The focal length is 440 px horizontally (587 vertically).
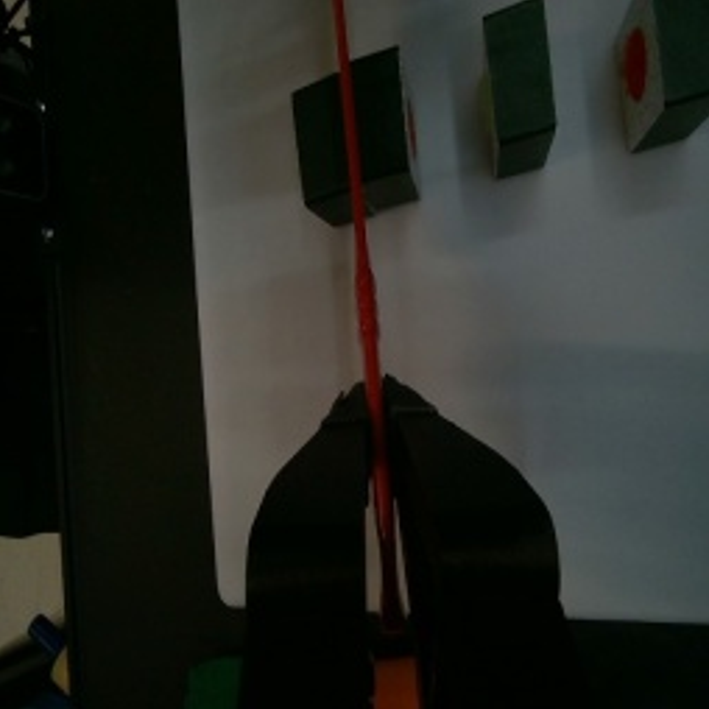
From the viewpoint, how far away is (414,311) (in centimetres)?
20.1

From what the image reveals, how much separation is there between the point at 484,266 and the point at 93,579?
0.260m

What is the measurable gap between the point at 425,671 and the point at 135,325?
0.710 ft

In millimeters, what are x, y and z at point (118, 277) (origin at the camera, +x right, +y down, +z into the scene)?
(-136, -33, 251)

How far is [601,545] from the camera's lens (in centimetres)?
17.9

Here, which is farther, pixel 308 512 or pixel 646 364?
pixel 646 364

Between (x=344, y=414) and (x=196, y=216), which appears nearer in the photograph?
(x=344, y=414)

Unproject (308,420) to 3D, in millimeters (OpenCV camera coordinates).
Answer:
(-23, 24, 217)

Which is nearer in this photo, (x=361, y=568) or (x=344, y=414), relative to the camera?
(x=361, y=568)

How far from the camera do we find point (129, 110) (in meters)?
0.247

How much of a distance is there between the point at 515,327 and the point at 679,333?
62 millimetres

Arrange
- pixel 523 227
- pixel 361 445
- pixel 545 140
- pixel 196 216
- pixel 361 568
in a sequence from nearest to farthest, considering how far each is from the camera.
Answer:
1. pixel 361 568
2. pixel 361 445
3. pixel 545 140
4. pixel 523 227
5. pixel 196 216

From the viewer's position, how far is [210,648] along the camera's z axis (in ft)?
0.773

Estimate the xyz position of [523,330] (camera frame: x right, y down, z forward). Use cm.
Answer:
(7.3, -0.8, 18.7)

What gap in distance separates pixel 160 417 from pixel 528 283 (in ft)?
0.650

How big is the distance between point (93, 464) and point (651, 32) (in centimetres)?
30.7

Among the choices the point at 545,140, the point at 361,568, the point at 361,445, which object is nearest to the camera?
the point at 361,568

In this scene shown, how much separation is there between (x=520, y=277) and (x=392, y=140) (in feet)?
0.239

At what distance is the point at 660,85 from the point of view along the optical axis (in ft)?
0.459

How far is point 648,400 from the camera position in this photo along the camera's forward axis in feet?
0.567

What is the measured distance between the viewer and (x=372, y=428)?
0.370 ft

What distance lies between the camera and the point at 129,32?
0.245 meters

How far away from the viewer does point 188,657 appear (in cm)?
24.0
